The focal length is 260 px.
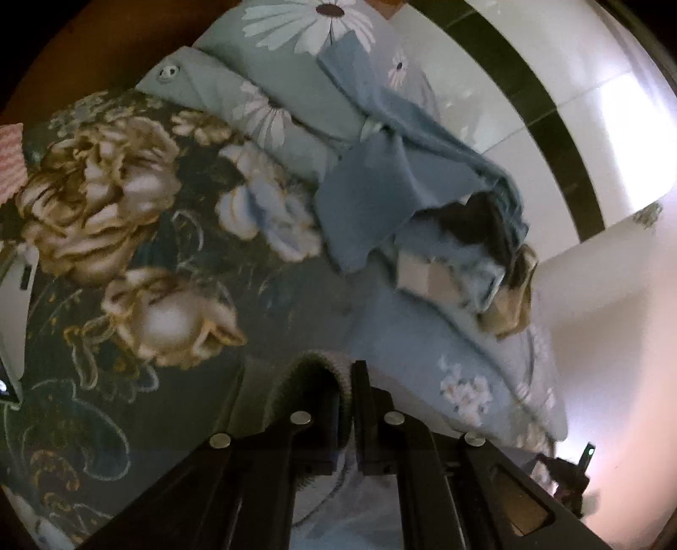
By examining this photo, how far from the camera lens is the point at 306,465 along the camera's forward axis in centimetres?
6.5

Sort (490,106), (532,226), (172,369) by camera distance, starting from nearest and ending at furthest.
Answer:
(172,369) < (490,106) < (532,226)

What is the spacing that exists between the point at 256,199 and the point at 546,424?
1180 millimetres

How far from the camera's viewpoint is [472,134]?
1.19m

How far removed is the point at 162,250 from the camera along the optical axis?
195 mm

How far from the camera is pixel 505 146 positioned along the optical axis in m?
1.17

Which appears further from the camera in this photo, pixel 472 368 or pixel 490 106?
pixel 490 106

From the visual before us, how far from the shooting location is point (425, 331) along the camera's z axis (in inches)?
16.37

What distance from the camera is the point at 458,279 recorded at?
418 mm

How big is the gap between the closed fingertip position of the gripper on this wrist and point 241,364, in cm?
12.3

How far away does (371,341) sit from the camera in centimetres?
32.5

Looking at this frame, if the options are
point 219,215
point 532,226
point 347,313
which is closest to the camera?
point 219,215

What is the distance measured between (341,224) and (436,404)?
1.010ft

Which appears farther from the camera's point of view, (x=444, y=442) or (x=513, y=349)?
(x=513, y=349)

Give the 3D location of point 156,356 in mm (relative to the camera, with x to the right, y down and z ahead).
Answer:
(-148, 47, 165)

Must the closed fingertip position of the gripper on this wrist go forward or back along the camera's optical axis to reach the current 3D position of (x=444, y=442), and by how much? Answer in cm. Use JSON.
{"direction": "back", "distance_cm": 6.2}

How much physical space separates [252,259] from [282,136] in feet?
0.60

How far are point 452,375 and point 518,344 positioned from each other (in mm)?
356

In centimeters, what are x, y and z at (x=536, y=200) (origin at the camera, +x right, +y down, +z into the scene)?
(131.9, -65.8, 131.5)

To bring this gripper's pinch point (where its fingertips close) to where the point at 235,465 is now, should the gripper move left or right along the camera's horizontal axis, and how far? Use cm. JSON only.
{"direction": "left", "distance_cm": 3.0}

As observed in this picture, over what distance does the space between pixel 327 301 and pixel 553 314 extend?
9.764ft

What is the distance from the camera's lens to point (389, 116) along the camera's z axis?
0.961ft

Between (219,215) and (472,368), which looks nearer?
(219,215)

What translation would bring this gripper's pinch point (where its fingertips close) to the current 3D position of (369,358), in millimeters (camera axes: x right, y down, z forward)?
(33, 40, 181)

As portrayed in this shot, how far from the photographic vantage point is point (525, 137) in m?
1.06

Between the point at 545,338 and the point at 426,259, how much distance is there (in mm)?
1235

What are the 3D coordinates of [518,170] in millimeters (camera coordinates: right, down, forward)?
(1120, -807, 1238)
